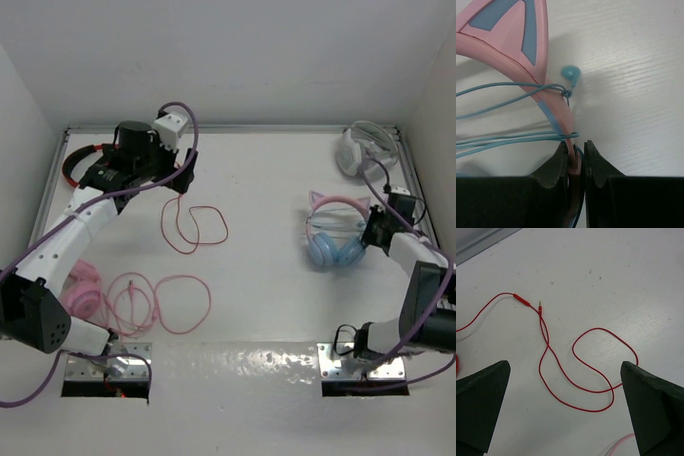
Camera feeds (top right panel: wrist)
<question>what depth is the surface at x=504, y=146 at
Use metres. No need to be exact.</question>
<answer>around 0.20 m</answer>
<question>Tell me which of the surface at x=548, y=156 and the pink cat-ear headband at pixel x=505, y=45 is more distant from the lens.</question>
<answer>the surface at x=548, y=156</answer>
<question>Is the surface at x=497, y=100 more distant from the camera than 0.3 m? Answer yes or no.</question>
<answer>no</answer>
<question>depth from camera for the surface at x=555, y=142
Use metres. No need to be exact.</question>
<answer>around 0.19 m</answer>
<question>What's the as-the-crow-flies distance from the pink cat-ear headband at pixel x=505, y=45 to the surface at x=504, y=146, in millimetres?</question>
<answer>around 136 mm</answer>
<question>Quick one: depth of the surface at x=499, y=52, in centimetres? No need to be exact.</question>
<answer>around 9 cm</answer>
